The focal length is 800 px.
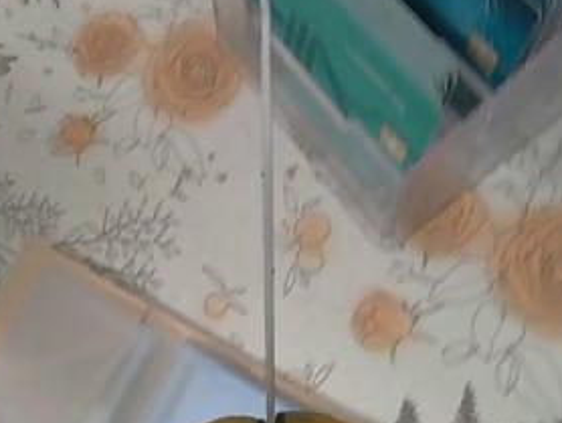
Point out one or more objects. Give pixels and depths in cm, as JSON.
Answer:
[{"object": "teal card", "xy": [348, 59], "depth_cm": 22.9}]

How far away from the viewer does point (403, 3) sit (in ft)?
0.780

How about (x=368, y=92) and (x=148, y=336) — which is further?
(x=148, y=336)

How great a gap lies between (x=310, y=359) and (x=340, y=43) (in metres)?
0.104

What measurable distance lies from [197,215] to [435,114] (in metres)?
0.106

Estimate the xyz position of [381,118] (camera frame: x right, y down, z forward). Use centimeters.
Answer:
(2.9, -2.7, 23.0)

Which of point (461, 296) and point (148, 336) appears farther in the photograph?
point (148, 336)

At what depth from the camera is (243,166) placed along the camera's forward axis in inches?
11.24

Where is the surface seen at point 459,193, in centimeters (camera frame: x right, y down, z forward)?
(5.7, -0.6, 25.5)

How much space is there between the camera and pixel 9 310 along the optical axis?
11.90 inches

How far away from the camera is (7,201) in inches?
12.37

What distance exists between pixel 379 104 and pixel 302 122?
4.3cm

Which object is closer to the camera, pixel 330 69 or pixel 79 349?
pixel 330 69

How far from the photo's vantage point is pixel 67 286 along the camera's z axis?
0.974 feet

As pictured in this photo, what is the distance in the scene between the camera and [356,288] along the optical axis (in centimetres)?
26.5

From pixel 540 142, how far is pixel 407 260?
5.7 cm

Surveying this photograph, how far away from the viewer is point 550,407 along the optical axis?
0.240m

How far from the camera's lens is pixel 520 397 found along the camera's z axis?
243 millimetres
